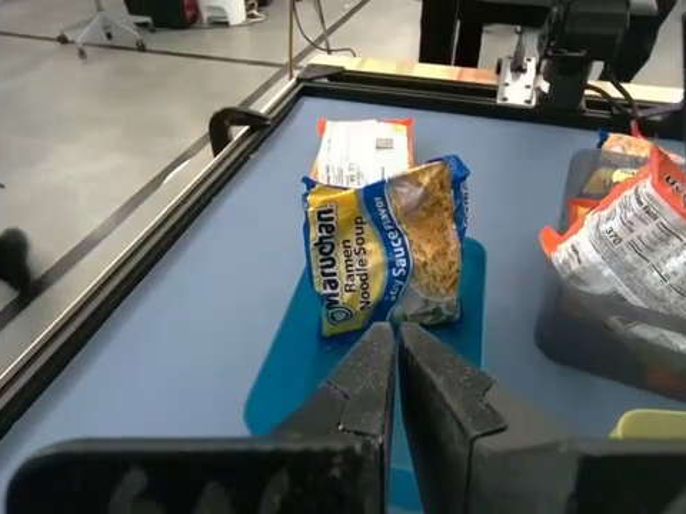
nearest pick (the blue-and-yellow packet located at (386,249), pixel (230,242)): The blue-and-yellow packet located at (386,249).
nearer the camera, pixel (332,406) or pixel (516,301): Pixel (332,406).
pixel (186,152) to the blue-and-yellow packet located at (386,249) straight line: 221.0 cm.
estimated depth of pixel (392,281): 32.6 cm.
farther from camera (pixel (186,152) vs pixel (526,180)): Pixel (186,152).
